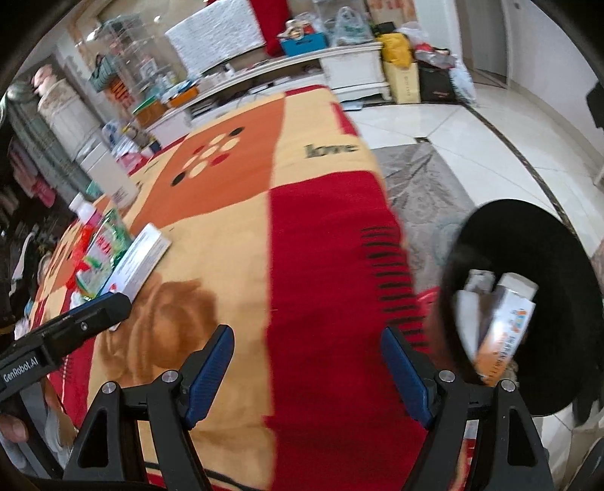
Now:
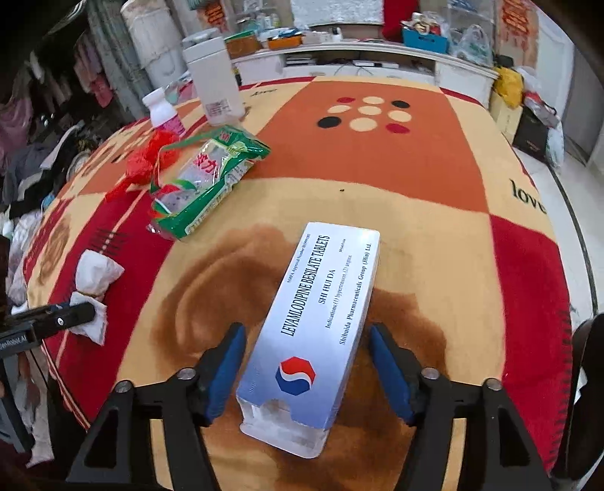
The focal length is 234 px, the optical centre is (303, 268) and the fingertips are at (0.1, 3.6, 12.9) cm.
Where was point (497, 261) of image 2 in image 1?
[270, 222]
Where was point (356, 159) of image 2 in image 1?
[185, 202]
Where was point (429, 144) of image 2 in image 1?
[238, 160]
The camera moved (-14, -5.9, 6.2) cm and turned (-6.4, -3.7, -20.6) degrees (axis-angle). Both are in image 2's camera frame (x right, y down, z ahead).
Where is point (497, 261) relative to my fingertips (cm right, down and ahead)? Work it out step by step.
Same point in image 1: (270, 222)
Lens distortion: too large to triangulate
Estimated depth ≈ 12.6 cm
Right of the camera ≈ 14.1 cm
Down from the camera ≈ -0.5 cm
From the fingertips = (right, down, depth) − fingertips = (14.1, -0.5, 12.6) − (0.1, 3.6, 12.9) = (14.0, -4.1, -0.3) cm
Is that point where the fingertips would close? no
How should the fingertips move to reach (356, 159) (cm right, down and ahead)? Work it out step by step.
Same point in image 1: (185, 202)
Lens distortion: too large to triangulate
Estimated depth ≈ 19.6 cm
Right of the camera ≈ 4.9 cm
Down from the camera ≈ -10.1 cm
From the fingertips = (right, down, depth) − fingertips = (4.9, -10.1, 19.6) − (0.1, 3.6, 12.9) = (4.8, -13.7, 6.7) cm
Is that point where the fingertips would close? no
